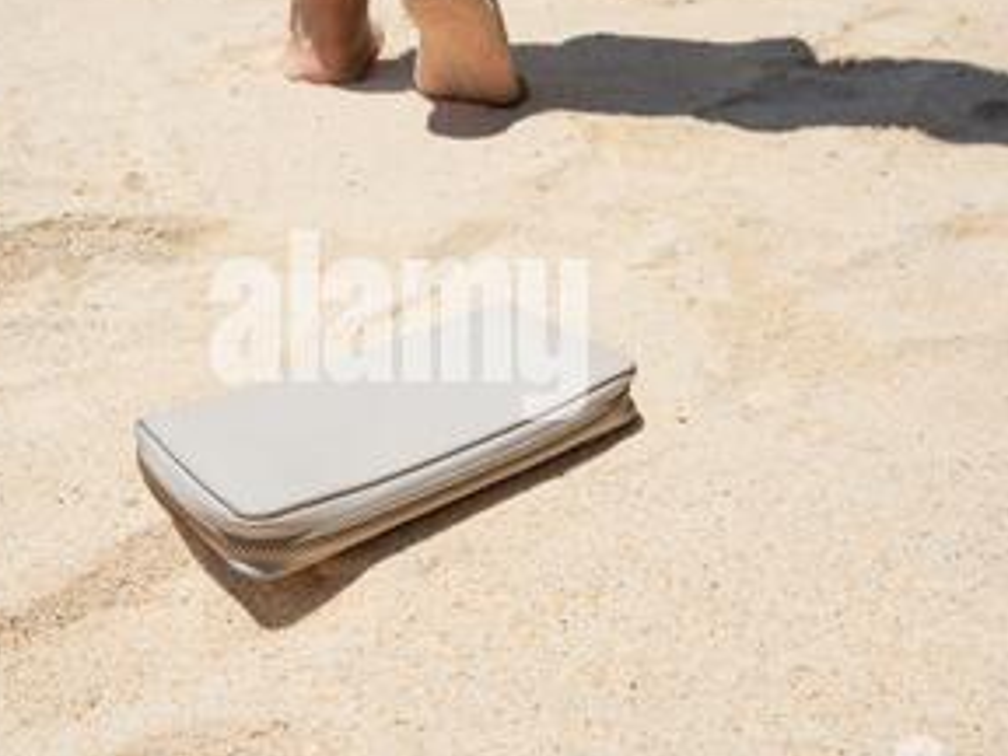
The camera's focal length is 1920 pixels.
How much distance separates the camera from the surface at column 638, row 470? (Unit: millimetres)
~777 millimetres

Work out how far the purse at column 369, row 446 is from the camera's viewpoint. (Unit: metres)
~0.749 metres

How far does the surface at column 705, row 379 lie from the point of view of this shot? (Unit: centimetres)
~82.4 centimetres

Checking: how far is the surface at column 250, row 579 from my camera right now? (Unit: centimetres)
~73.0 centimetres

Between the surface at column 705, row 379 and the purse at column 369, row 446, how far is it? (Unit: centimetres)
~16.3 centimetres

